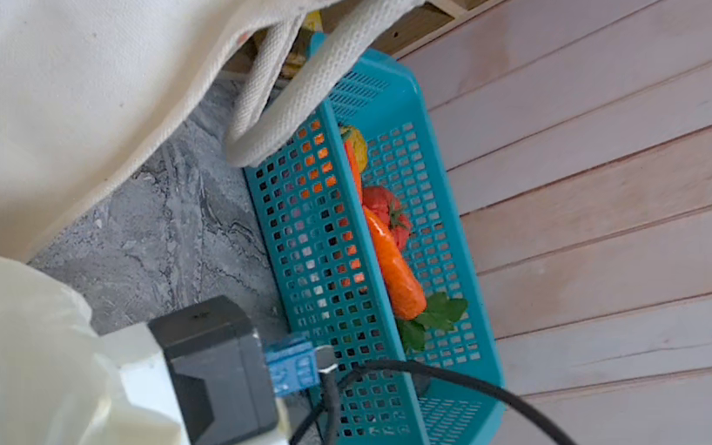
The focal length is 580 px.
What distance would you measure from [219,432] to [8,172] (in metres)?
0.130

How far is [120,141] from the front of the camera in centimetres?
19.0

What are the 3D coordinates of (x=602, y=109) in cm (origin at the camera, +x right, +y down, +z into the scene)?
(22.7, -9.6, 69.6)

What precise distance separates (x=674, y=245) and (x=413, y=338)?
0.820ft

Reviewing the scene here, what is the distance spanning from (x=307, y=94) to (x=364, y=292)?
0.249m

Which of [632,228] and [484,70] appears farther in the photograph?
[484,70]

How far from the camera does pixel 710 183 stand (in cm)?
66.6

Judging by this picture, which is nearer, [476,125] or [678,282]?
[678,282]

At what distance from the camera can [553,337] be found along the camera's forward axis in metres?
0.715

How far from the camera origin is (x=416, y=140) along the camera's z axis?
2.299 ft

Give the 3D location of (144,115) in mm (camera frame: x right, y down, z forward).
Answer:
(-69, -33, 185)

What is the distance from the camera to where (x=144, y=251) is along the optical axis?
1.280 feet

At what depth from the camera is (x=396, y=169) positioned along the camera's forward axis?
0.708 metres

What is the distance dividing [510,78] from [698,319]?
0.941ft

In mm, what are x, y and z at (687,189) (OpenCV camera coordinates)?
(292, -20, 672)

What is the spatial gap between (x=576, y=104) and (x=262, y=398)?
625 mm

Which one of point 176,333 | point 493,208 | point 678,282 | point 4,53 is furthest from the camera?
point 493,208

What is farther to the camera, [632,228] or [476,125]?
[476,125]

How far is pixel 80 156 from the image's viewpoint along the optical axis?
193 millimetres

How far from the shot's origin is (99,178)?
19.8 cm

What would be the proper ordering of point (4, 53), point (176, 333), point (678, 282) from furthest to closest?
point (678, 282)
point (4, 53)
point (176, 333)

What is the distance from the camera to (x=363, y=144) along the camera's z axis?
2.200ft

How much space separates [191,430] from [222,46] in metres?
0.101
